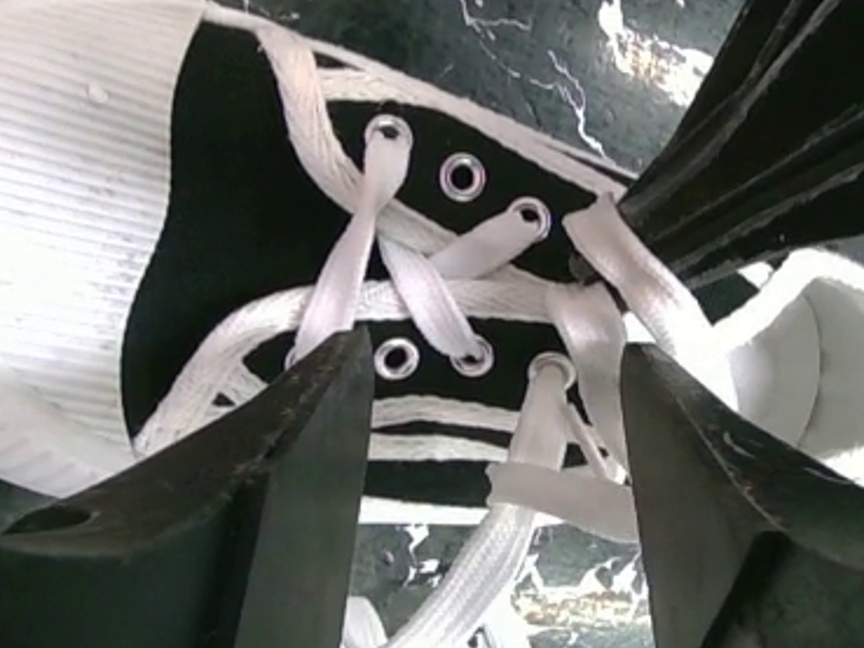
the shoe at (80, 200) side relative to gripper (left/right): left
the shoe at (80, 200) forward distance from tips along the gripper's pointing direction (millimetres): 14
